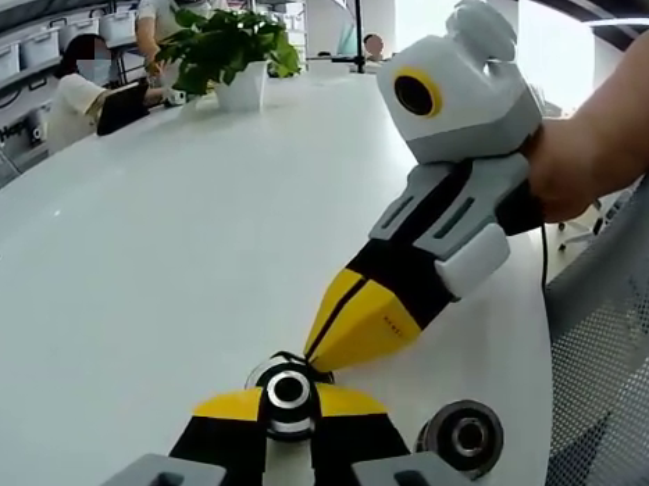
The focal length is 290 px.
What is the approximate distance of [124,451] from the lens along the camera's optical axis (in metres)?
0.097

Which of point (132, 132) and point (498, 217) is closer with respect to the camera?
point (498, 217)

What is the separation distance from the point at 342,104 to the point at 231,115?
10.93 inches

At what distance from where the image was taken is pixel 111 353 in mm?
145

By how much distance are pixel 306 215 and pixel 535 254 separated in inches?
8.98

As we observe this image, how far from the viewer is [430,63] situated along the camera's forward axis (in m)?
0.110

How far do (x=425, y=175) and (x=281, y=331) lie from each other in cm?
12.6

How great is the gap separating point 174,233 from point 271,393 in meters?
0.192

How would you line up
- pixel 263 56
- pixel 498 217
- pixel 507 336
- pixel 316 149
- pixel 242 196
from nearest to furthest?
1. pixel 498 217
2. pixel 507 336
3. pixel 242 196
4. pixel 316 149
5. pixel 263 56

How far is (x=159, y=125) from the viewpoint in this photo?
64.5 centimetres

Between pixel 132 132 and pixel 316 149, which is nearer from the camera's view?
pixel 316 149

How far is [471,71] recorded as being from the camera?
101 mm

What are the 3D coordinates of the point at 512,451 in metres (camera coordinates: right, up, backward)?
(0.103, -0.108, -0.102)

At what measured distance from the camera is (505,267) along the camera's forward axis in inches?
8.57

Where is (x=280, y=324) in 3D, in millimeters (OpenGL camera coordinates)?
(-27, -50, -174)

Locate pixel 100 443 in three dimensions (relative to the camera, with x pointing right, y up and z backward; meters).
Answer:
(-0.120, -0.109, -0.096)

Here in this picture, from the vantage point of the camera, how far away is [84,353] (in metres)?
0.141

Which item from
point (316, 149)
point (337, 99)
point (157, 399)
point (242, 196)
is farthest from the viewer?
point (337, 99)

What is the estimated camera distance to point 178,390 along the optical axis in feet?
0.434

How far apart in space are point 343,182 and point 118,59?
2859 mm

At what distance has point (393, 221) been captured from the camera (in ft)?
0.501

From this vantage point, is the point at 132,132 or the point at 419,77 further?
the point at 132,132

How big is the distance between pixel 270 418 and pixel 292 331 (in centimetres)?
6.4
